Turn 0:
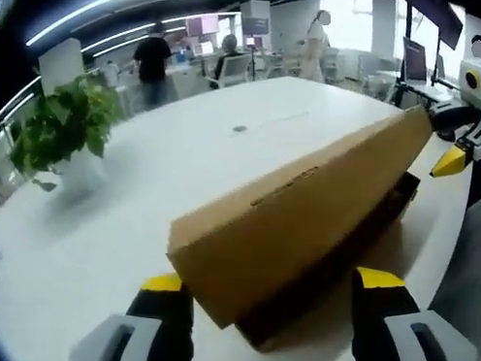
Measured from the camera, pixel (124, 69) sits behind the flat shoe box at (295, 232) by 426.0 cm.
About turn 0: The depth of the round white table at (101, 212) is 38.7 cm.
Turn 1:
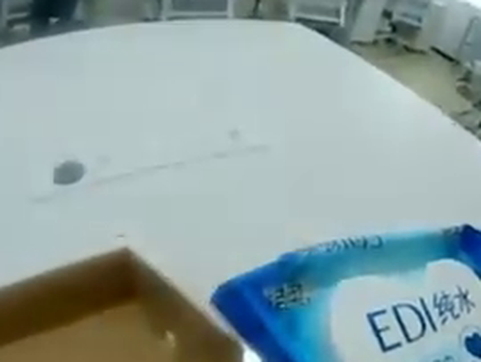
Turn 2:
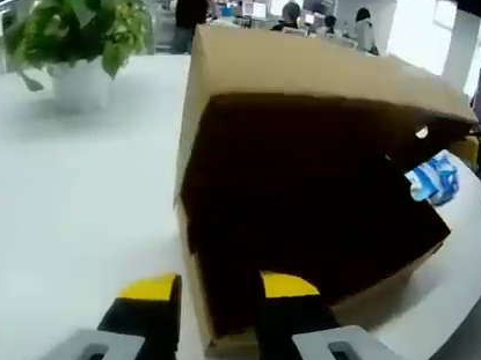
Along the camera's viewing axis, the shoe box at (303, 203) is 32.2 cm out.
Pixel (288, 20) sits 218.6 cm from the camera.
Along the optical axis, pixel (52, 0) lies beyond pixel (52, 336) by 11.5 cm.
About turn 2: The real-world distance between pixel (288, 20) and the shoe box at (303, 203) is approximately 258.0 cm.
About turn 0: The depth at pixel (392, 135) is 13.1 cm.
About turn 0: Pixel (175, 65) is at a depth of 472.7 cm.
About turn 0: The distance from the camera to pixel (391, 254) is 22.2 cm.
